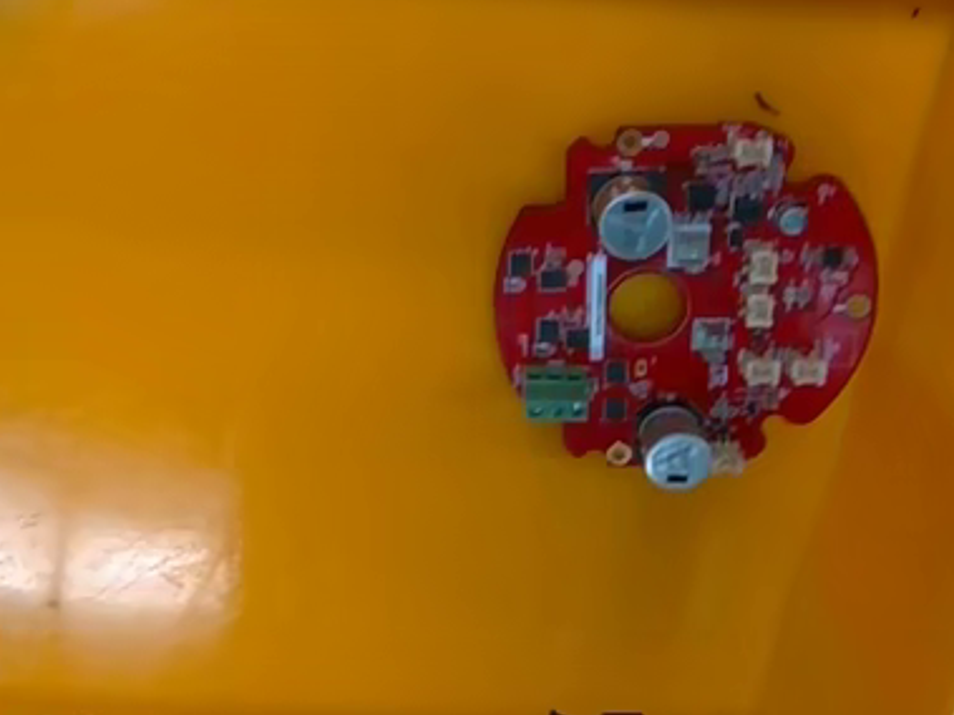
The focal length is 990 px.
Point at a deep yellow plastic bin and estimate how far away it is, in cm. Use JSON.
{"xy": [154, 41], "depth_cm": 23.0}
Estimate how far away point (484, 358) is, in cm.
25.9
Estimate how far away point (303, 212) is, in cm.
24.5
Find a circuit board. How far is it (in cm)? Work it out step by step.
Position in the image: (771, 293)
Edges: (569, 446), (791, 157)
Span in pixels = sqrt((791 - 569)^2 + (446 - 157)^2) = 364 px
True span ≈ 9.1 cm
Distance from the camera = focal length * true span / span in pixels = 990 * 9.1 / 364 = 24.8 cm
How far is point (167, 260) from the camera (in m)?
0.249
